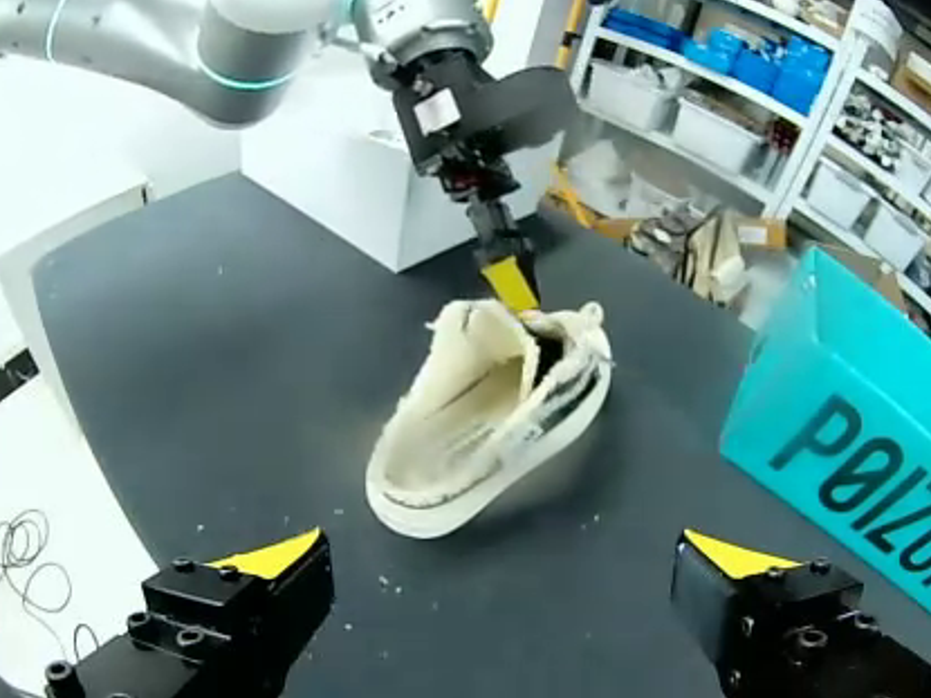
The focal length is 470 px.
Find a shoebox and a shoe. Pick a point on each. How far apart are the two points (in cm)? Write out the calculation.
Shoebox: pixel (887, 472), depth ≈ 31.6 cm
Shoe: pixel (461, 432), depth ≈ 34.2 cm
Gap in the image plane ≈ 37.9 cm
Depth gap = 34.2 - 31.6 = 2.6 cm
Distance = √(gap in the image plane² + depth gap²) = √(37.9² + 2.6²) = 38.0 cm
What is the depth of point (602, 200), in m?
2.43
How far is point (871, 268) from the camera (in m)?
1.43
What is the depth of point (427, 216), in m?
0.49
